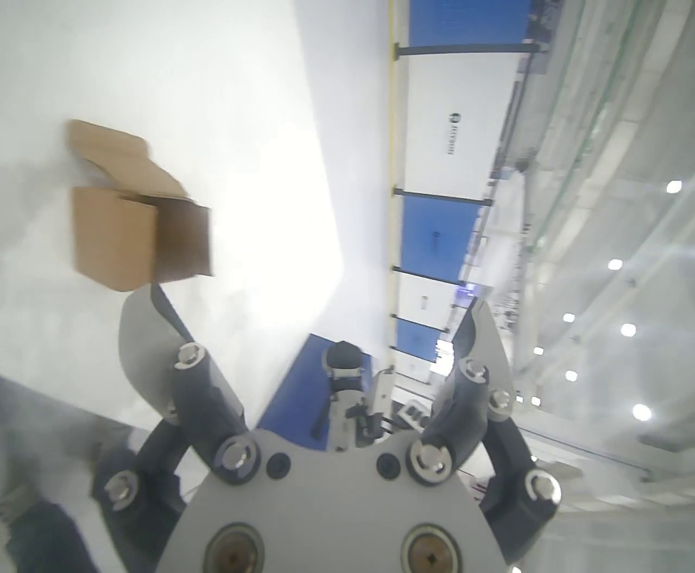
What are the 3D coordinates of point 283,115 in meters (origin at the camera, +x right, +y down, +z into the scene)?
(-0.095, -0.299, 0.446)

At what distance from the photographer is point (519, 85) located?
2091mm

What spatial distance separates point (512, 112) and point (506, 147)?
12.67 inches

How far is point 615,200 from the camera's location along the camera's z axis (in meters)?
3.98

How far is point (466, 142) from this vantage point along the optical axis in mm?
2611

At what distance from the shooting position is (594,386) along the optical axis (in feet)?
14.75

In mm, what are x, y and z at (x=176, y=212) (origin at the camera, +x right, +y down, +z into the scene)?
(-153, -70, 242)

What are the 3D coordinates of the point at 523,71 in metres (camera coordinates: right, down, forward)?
(1.555, -1.799, 2.015)

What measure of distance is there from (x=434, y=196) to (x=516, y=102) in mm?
1223

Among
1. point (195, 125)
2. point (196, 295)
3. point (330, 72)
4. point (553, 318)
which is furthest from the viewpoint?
point (553, 318)

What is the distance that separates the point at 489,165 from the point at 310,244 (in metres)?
2.84

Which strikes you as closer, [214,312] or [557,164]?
[214,312]

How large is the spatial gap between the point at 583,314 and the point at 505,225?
2201 mm

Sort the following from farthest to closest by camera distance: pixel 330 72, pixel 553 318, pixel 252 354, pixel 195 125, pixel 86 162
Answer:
pixel 553 318 → pixel 330 72 → pixel 252 354 → pixel 195 125 → pixel 86 162

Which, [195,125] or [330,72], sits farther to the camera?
[330,72]

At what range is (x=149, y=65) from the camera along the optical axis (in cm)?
25.1

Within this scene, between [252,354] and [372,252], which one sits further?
[372,252]

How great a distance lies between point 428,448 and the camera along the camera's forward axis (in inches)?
2.39

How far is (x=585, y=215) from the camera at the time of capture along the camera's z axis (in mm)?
4567

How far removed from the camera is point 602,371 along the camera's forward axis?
4.36 metres

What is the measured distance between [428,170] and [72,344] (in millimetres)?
3397

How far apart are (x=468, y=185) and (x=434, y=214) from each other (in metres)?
0.57

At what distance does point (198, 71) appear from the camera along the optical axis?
300 mm
